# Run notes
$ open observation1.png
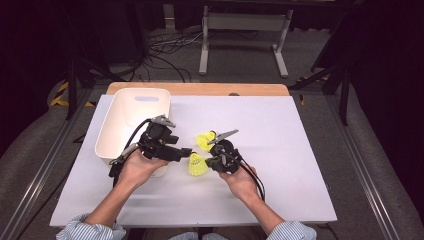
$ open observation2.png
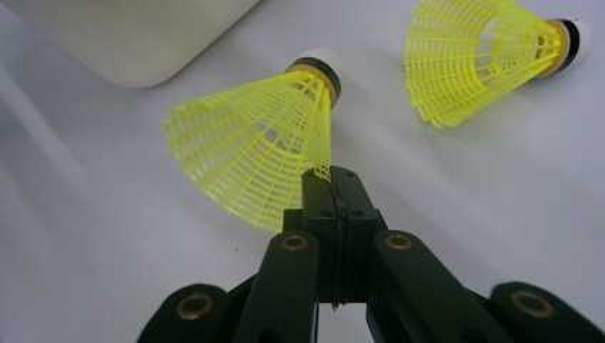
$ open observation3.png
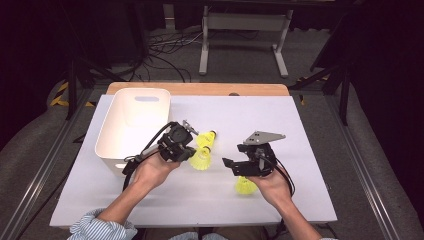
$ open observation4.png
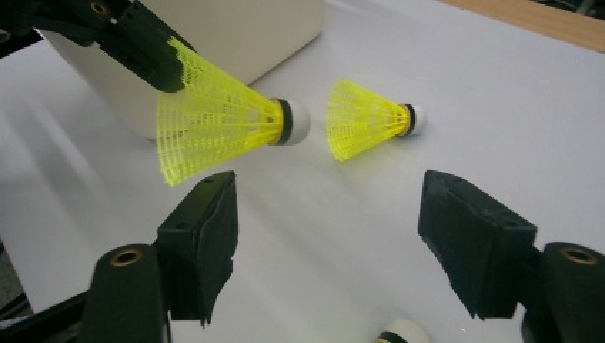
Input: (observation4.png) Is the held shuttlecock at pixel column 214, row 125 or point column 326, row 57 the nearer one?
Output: The held shuttlecock at pixel column 214, row 125.
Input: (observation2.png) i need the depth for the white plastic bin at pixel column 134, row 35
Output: Approximately 15.1 centimetres.
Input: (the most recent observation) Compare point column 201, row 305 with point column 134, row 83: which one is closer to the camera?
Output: Point column 201, row 305.
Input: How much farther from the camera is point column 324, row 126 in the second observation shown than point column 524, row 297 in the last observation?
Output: 4.0 centimetres.
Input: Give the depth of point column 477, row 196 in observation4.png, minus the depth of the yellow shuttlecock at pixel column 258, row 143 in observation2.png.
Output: -5.5 centimetres.
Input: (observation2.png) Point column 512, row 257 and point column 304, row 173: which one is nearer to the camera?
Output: Point column 304, row 173.
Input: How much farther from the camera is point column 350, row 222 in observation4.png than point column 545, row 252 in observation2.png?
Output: 9.2 centimetres.
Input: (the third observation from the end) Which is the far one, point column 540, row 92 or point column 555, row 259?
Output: Point column 540, row 92.
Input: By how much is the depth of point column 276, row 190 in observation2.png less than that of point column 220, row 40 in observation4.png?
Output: 12.2 centimetres.
